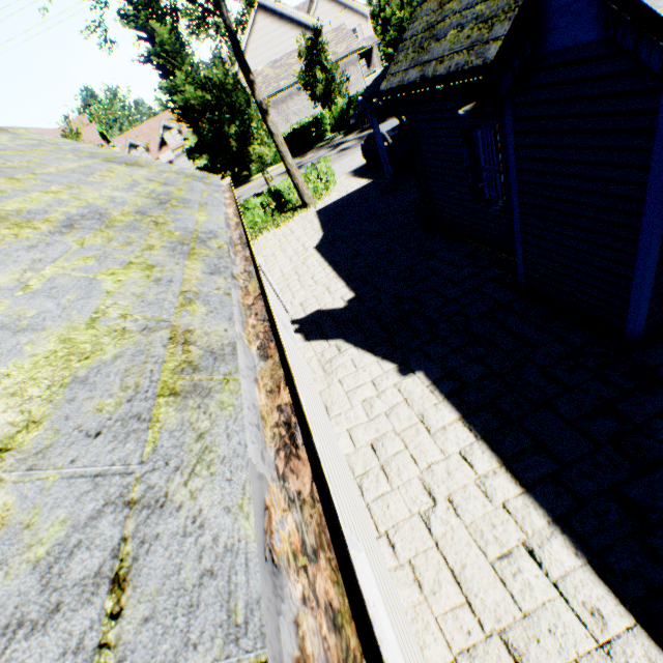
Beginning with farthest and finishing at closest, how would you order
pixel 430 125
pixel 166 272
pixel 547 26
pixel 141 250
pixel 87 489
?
pixel 430 125, pixel 547 26, pixel 141 250, pixel 166 272, pixel 87 489

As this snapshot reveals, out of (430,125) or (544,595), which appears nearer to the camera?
(544,595)

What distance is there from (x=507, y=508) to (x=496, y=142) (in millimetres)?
5635

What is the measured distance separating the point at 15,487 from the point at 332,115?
115 feet

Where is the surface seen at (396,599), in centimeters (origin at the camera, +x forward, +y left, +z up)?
(325, -63, -262)

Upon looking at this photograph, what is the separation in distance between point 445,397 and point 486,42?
5.30 meters

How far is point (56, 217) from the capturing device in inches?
99.2

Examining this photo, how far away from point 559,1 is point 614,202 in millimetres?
2069

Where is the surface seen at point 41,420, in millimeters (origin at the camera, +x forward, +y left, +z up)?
(959, 838, -256)

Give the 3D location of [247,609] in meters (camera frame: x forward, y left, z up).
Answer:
(0.69, 0.18, -0.58)

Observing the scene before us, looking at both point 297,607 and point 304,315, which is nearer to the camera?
point 297,607

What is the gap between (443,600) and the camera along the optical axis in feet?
10.8

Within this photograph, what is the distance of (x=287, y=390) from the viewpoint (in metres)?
1.52

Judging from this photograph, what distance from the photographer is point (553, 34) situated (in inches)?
135

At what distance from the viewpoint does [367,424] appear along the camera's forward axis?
5215mm

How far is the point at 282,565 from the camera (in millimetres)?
932

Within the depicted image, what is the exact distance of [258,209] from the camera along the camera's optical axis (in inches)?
650

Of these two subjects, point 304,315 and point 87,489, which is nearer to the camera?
point 87,489

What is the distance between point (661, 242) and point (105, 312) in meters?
5.20

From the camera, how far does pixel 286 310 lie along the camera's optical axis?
8.83 meters

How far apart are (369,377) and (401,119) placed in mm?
6169

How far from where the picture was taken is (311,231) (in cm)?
1311

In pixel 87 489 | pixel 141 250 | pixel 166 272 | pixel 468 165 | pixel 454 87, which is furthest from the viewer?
pixel 468 165
